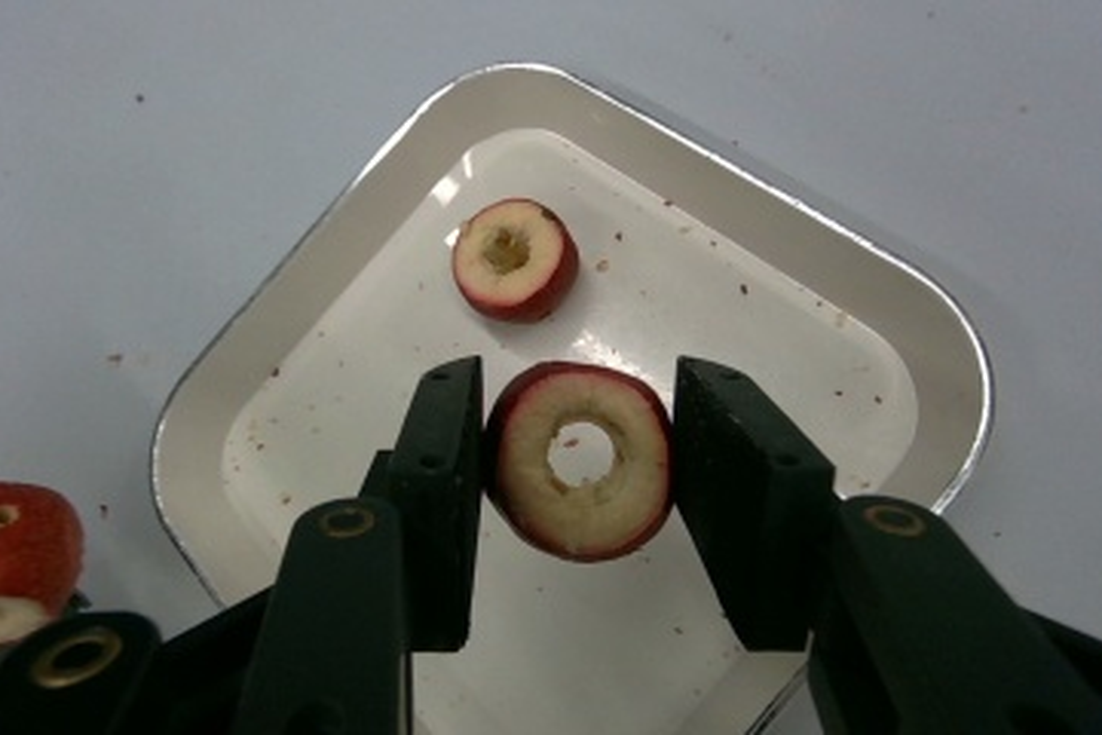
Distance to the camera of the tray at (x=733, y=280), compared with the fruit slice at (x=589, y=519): farther.
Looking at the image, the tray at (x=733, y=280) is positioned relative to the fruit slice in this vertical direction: up.
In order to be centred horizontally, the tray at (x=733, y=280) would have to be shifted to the left.
